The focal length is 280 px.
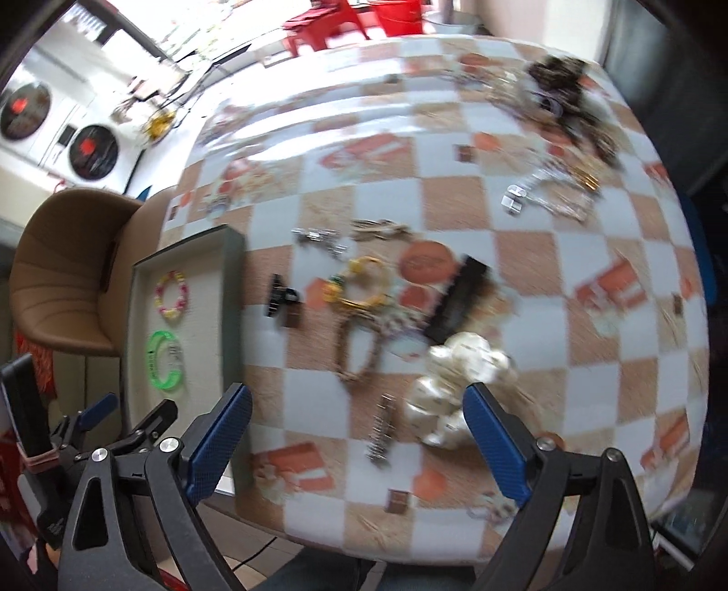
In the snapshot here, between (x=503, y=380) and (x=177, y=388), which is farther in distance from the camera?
(x=177, y=388)

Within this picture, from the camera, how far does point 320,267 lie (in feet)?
0.89

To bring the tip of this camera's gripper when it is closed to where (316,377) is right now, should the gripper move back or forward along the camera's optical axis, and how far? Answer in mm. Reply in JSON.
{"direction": "forward", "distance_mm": 123}

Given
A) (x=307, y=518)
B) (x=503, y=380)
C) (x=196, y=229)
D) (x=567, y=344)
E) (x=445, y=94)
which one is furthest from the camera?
(x=196, y=229)

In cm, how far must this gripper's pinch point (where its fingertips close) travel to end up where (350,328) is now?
12.5

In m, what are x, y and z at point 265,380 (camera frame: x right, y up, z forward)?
(-0.093, -0.070, 0.267)

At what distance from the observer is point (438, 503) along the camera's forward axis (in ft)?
0.65

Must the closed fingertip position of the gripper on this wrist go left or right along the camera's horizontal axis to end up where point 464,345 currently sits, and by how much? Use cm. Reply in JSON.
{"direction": "right", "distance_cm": 7.6}

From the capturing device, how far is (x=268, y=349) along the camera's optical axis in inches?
10.71

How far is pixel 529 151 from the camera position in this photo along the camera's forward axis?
0.754 feet

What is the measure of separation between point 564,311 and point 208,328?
0.37 m

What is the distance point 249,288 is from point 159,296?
167mm

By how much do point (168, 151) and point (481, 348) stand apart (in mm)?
2246

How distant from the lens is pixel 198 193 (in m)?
0.35

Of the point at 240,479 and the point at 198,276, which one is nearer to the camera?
the point at 240,479

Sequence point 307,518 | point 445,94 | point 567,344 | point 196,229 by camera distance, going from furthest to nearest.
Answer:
point 196,229, point 445,94, point 307,518, point 567,344

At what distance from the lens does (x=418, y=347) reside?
9.16 inches

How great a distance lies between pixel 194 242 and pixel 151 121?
96.61 inches

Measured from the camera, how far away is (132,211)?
0.63 meters

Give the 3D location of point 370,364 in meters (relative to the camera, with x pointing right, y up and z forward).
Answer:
(0.012, -0.047, 0.240)

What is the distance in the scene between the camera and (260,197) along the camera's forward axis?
0.31 metres

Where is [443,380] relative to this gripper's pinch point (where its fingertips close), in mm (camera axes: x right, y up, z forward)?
(64, -16, 71)

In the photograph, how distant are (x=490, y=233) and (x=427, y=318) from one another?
0.10m

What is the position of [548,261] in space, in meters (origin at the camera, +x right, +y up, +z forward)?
(0.176, 0.046, 0.212)

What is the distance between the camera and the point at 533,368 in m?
0.20

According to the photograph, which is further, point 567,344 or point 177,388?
point 177,388

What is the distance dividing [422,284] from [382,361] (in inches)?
2.97
